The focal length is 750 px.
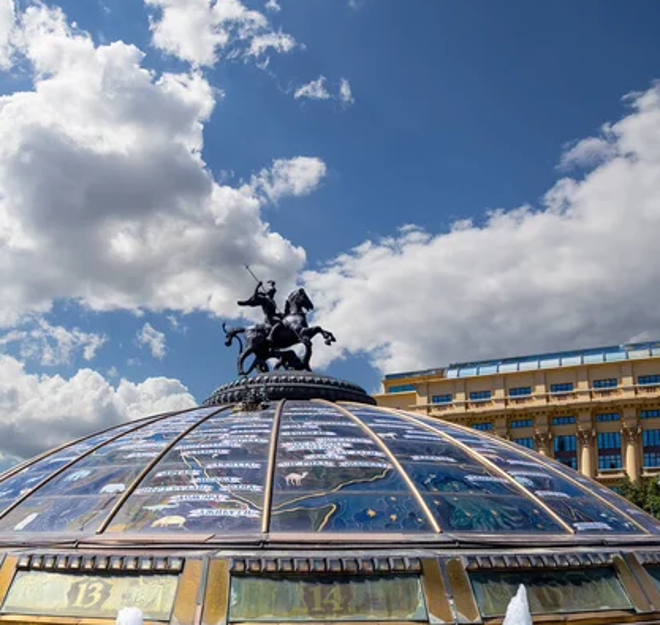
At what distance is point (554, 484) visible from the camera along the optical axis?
12.6 m

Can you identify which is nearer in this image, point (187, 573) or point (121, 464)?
point (187, 573)

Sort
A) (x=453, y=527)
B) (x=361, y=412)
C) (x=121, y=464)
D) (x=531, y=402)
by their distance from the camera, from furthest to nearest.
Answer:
(x=531, y=402), (x=361, y=412), (x=121, y=464), (x=453, y=527)

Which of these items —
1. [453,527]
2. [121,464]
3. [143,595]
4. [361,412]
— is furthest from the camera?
[361,412]

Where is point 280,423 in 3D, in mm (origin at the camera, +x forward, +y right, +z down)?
(13049, -866, 1952)

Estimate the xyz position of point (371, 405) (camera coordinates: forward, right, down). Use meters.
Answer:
(16.10, 0.87, 2.01)

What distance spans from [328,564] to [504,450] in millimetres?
6393

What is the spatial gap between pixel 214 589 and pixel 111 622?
45.9 inches

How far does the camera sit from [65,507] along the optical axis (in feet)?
35.2

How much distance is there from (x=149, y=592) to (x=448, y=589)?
3.34 m

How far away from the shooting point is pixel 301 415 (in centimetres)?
1370

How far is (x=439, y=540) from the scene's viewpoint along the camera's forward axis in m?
9.23

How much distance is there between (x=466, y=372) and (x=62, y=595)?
56.2m

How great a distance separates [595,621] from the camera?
347 inches

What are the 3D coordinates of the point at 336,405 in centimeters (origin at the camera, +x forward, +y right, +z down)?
(1507, 12, 189)

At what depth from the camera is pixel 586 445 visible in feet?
184

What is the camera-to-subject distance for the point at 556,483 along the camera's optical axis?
1271 centimetres

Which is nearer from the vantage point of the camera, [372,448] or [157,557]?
[157,557]

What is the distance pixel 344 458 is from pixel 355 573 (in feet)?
10.2

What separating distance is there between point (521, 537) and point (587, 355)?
52864 mm

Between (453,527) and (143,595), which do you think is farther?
(453,527)

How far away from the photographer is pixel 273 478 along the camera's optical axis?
34.7 feet

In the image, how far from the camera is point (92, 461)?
12327 mm
